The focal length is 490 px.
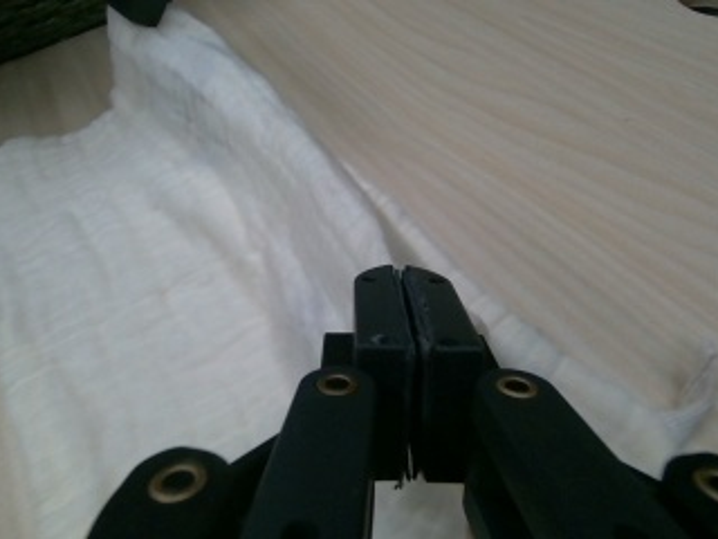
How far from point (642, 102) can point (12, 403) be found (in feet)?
0.966

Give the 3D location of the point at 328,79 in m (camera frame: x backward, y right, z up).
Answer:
(-0.268, -0.017, 0.105)

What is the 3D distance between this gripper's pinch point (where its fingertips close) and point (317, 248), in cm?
6.6

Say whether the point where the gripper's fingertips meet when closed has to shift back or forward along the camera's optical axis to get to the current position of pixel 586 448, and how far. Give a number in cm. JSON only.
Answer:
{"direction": "back", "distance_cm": 5.5}

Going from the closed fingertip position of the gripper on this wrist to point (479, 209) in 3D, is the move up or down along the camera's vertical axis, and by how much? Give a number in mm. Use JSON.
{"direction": "up", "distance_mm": 31}

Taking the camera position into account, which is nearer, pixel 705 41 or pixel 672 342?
pixel 672 342

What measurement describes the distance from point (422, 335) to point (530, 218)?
134mm

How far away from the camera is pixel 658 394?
0.501 feet

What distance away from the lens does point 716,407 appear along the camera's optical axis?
0.149m

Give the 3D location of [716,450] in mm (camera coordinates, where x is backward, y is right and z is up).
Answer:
(-142, 103, -52)

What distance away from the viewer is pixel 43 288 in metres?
0.200

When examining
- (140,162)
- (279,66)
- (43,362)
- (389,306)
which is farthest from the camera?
(279,66)

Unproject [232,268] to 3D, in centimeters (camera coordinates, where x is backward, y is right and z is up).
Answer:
(-19.6, -5.1, 0.0)

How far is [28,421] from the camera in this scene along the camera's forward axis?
0.544 ft

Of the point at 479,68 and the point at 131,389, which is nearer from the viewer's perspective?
the point at 131,389

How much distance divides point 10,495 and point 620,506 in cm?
17.8

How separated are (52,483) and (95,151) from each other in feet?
0.554

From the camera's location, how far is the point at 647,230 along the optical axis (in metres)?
0.189

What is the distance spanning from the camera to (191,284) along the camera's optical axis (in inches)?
7.64

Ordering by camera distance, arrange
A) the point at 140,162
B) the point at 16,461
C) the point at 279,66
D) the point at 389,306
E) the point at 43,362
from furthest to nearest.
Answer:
the point at 279,66 > the point at 140,162 > the point at 43,362 > the point at 16,461 > the point at 389,306

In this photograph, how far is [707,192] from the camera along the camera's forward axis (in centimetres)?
19.8

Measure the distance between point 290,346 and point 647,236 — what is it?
0.141 metres

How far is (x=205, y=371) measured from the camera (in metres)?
0.171

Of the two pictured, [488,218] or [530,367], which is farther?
[488,218]

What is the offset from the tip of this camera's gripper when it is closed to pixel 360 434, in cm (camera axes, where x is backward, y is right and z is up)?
(5.2, -0.6, -1.4)

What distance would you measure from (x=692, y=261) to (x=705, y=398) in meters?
0.054

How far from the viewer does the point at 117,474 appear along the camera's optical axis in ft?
0.499
